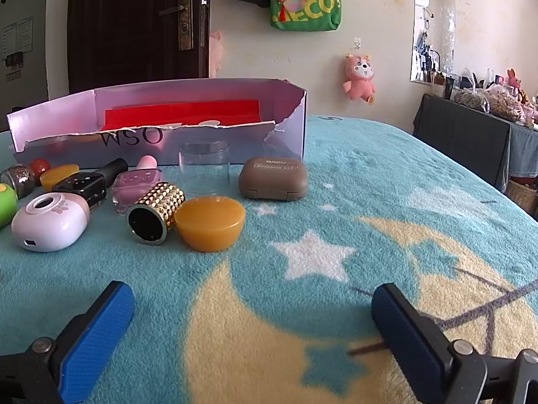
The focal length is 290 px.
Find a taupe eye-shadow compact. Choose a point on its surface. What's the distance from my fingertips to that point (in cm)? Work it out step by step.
Where the fingertips would meet: at (255, 282), depth ≈ 12.9 cm
Taupe eye-shadow compact: at (263, 178), depth ≈ 19.1 cm
Ahead = object depth - fingertip depth = 19.1 - 12.9 = 6.2 cm
Right of the fingertips ≈ 0.6 cm
Down from the fingertips ≈ -5.4 cm
Distance = √(ahead² + right² + down²) = √(6.2² + 0.6² + (-5.4)²) = 8.2 cm
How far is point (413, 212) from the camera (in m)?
0.175
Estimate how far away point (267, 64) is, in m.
1.241
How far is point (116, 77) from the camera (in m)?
1.077
